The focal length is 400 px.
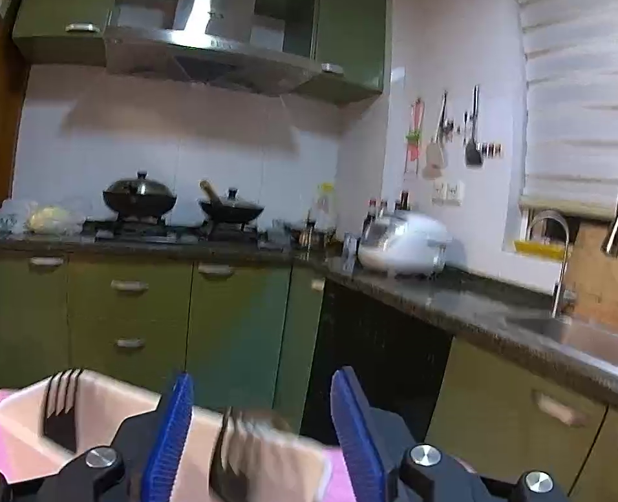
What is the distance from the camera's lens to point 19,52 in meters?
1.340

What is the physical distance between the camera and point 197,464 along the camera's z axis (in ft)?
0.486

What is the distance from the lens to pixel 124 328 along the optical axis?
52.95 inches

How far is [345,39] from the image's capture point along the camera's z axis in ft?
5.849

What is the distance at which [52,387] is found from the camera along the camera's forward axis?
0.155m

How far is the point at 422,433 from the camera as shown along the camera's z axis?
86.1cm

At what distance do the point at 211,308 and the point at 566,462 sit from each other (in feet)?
4.241

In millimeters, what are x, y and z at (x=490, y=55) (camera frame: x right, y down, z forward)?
(779, -824, 1404)

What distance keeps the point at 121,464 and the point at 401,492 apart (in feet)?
0.193

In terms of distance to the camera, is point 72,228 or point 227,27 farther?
point 227,27

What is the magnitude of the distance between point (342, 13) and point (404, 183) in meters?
0.923

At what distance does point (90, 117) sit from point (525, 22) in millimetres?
2026

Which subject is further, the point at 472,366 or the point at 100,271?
the point at 100,271

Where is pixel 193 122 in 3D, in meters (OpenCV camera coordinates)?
(-0.571, -0.668, 1.905)

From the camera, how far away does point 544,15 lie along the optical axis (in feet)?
3.878

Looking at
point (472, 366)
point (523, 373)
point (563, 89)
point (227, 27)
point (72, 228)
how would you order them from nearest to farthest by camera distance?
point (523, 373), point (472, 366), point (563, 89), point (72, 228), point (227, 27)

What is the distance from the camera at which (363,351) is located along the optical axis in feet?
3.709
